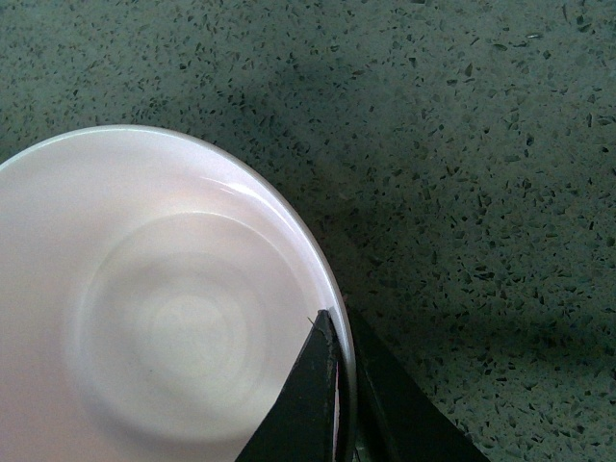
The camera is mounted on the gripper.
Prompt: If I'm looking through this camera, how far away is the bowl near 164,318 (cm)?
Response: 13.4

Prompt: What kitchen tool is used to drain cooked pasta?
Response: A colander

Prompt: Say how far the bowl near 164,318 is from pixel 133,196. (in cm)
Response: 4.3

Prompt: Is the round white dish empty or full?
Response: Empty

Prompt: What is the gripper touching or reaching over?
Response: The rim of a white bowl

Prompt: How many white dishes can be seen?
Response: There is one white dish.

